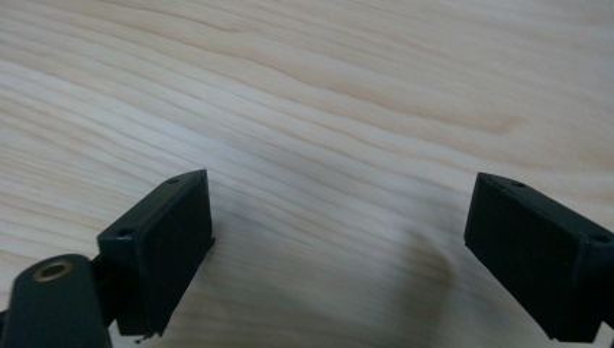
For this image, is the surface at 391,148 less than 22 cm away from the camera? (Y/N) Y
Need the farther of the surface at 60,22 and the surface at 31,202 from the camera. surface at 60,22
So how far away from us is the surface at 396,237 in this picture, in cm? Number only. 10.8
What is the depth value of the surface at 262,318, in cm? Number only. 9.2
Find the real distance, not the image one, between the surface at 391,148 and the surface at 474,300. Use cm. Number only. 6.0
What's the 3D distance the surface at 22,138 to the surface at 396,237, in cm? Number only. 13.5
What's the distance between the surface at 60,22 and the surface at 262,318, in cm? Number only. 15.2
What's the depth of the surface at 474,300 in this frame, in cm? Number only. 10.0
